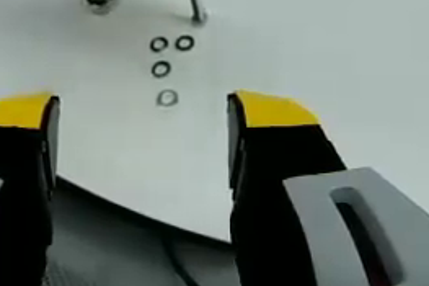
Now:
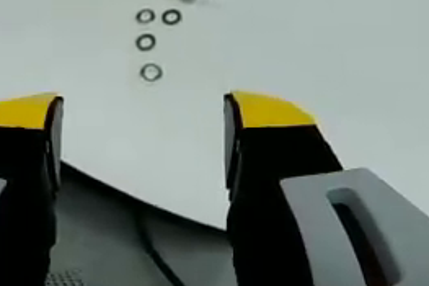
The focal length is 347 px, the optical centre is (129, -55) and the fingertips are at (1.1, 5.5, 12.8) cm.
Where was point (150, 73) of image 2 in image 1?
[167, 99]
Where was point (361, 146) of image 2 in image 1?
[376, 154]
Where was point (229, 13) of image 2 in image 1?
[240, 33]
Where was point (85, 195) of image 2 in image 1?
[112, 222]
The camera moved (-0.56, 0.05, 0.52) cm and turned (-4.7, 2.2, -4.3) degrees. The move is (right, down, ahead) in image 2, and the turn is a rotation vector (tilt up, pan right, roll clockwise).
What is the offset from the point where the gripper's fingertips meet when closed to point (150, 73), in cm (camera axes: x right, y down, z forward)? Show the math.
Match in image 1: (167, 99)
Lens distortion: too large to triangulate
Depth: about 28.2 cm
Right of the camera: about 1.9 cm
Down from the camera: about 11.0 cm
Offset = (right, down, depth) - fingertips = (1.9, 11.0, 28.2) - (1.1, 5.5, 12.8) = (0.8, 5.5, 15.4) cm
Is that point where the fingertips would close? no
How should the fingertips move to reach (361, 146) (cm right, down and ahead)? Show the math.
Match in image 1: (376, 154)
Lens distortion: too large to triangulate
Depth: about 18.3 cm
Right of the camera: about 17.4 cm
Down from the camera: about 15.1 cm
Offset = (right, down, depth) - fingertips = (17.4, 15.1, 18.3) - (1.1, 5.5, 12.8) = (16.3, 9.6, 5.5) cm
Is that point where the fingertips would close? no
